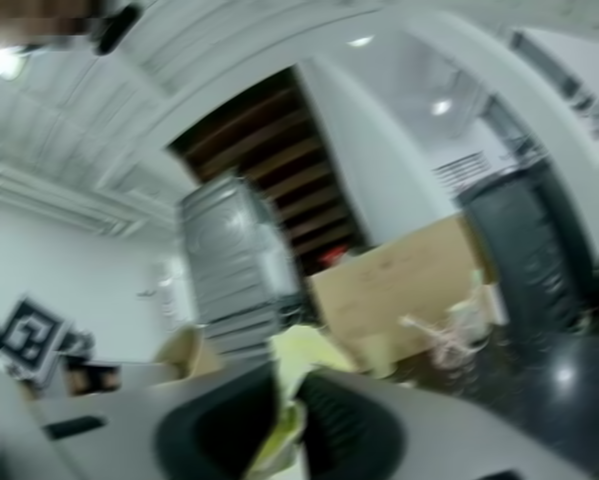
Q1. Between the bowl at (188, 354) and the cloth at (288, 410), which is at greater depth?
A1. bowl

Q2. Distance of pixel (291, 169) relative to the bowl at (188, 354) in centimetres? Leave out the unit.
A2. 192.3

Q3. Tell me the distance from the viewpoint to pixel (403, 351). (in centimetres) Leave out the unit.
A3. 48.7

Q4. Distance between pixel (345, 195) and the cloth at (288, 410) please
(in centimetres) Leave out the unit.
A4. 215.1

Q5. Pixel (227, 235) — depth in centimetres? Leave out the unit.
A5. 102.1

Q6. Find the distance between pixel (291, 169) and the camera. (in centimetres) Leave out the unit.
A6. 192.2

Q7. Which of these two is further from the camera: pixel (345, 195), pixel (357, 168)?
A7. pixel (345, 195)

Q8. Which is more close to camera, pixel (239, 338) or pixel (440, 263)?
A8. pixel (440, 263)

